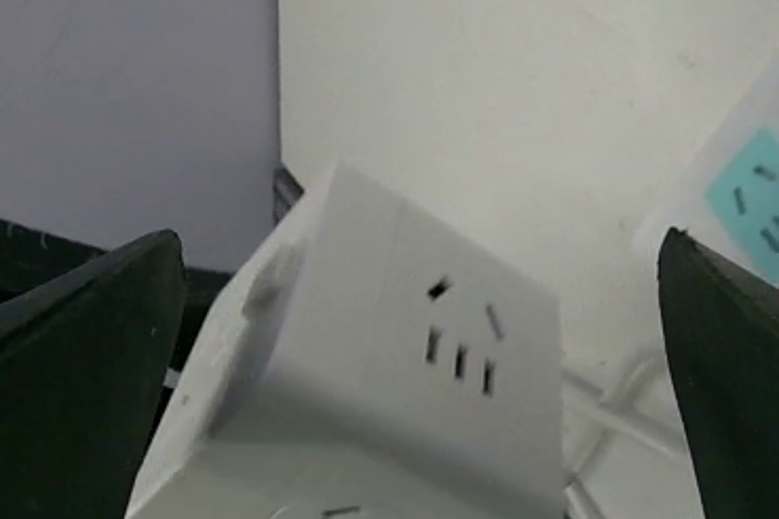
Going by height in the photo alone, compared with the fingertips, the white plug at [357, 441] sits lower.
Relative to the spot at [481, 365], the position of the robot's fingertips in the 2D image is higher.
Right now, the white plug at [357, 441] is 3.5 cm from the gripper tips.
